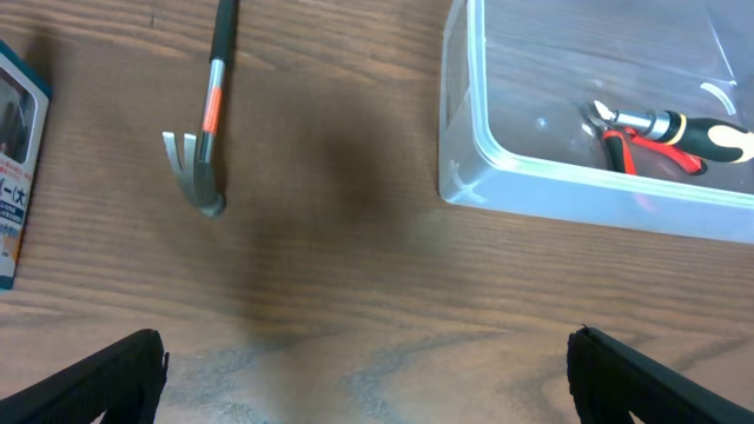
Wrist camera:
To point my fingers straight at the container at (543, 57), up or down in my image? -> up
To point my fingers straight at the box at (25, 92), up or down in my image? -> up
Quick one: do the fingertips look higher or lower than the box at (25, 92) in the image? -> lower
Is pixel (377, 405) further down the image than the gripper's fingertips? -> yes
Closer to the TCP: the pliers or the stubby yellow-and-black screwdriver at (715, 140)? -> the pliers
